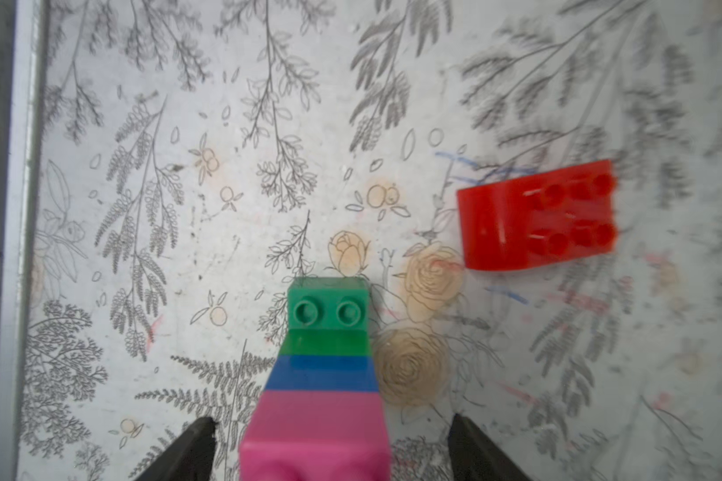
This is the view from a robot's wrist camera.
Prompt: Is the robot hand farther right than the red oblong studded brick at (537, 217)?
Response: no

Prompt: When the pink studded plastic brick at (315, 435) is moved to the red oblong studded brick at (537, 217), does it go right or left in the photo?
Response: right

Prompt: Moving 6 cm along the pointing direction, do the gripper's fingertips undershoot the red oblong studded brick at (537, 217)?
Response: no

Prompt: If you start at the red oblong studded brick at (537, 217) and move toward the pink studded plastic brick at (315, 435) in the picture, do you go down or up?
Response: down

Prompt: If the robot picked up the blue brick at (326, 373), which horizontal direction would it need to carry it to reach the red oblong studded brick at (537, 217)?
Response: right

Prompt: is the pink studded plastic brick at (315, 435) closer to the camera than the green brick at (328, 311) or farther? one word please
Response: closer

